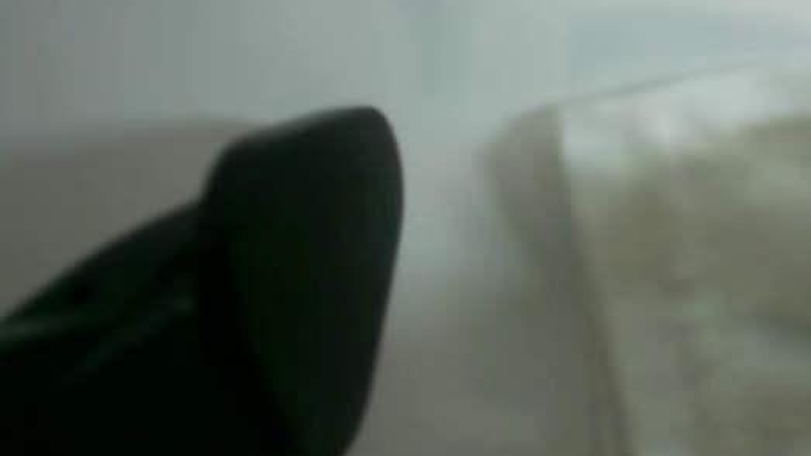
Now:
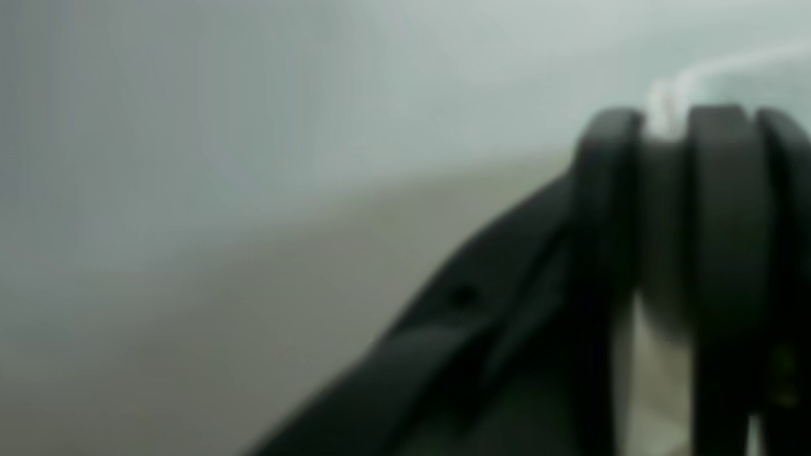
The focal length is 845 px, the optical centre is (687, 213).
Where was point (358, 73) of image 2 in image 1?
out of view
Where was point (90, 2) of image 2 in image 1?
out of view
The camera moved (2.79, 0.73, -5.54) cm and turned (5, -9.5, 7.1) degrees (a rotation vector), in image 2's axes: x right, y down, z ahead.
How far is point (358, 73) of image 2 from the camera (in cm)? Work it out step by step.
Match in image 1: out of view, so can't triangulate
Depth ~ 20.7 cm
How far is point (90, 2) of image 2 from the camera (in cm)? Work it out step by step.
Match in image 1: out of view, so can't triangulate
Depth ~ 23.1 cm
